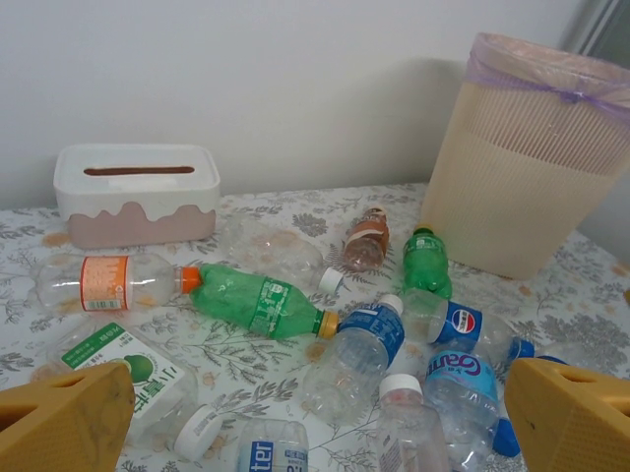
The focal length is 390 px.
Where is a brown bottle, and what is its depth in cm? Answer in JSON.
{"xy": [367, 241], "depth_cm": 51.8}
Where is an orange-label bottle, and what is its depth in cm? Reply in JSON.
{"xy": [108, 283], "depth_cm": 38.7}
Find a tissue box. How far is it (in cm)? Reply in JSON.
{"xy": [138, 191], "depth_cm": 45.9}
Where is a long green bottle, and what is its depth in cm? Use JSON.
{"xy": [262, 299], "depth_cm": 40.5}
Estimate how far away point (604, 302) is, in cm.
61.3
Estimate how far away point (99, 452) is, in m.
0.081
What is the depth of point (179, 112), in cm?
58.6
